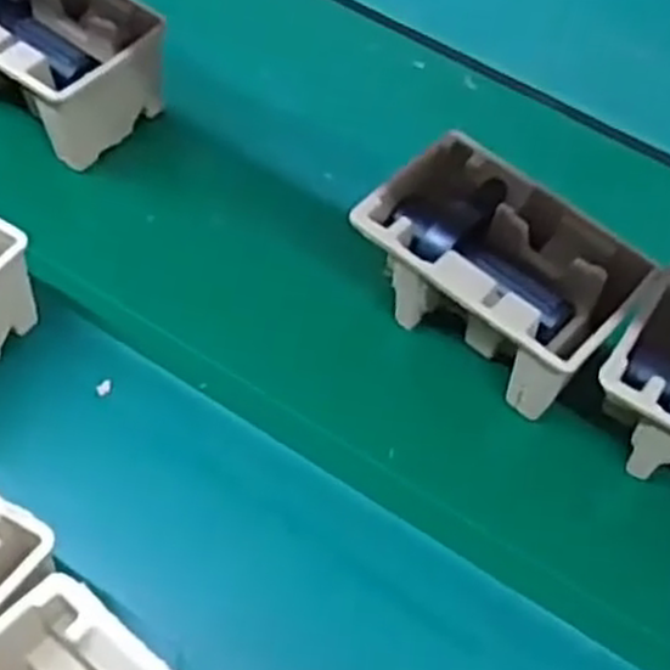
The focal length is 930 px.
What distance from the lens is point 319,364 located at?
2.842ft

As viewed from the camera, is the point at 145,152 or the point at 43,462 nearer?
the point at 43,462

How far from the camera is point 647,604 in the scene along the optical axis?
747mm

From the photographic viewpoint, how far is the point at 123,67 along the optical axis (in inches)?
34.47

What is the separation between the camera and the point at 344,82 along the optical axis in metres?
1.015

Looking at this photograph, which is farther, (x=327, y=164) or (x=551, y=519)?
(x=327, y=164)

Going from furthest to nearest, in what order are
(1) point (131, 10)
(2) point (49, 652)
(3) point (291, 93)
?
(3) point (291, 93) > (1) point (131, 10) > (2) point (49, 652)

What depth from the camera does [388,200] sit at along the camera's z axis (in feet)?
2.616

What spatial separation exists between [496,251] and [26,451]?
0.421m

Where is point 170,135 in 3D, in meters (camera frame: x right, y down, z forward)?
(-0.164, -0.199, 0.951)

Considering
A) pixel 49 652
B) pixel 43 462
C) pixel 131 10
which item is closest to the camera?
pixel 49 652

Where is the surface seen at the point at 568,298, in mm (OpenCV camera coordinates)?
(192, -29, 761)

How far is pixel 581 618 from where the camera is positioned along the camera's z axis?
751mm

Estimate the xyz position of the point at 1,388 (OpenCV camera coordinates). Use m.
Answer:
(-0.273, 0.045, 0.768)

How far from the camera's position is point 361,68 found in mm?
1028

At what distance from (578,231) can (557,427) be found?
16.9cm

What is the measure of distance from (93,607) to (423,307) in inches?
14.72

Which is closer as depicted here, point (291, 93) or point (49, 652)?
point (49, 652)

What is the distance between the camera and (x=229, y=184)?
37.43 inches

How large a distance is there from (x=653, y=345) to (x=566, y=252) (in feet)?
0.413

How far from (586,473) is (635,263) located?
7.23 inches

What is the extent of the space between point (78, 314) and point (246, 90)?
0.335m

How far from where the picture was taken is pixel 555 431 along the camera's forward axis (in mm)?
782
